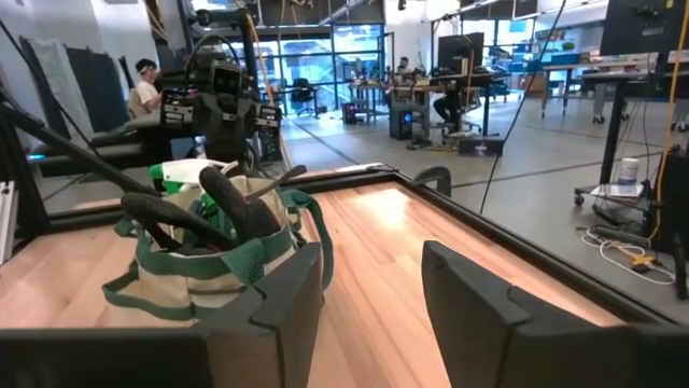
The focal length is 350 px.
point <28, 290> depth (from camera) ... 45.8 cm.
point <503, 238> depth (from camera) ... 49.5 cm.
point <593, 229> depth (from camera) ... 221.9 cm.
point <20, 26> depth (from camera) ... 404.8 cm.
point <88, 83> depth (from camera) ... 458.6 cm.
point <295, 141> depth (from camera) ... 512.5 cm.
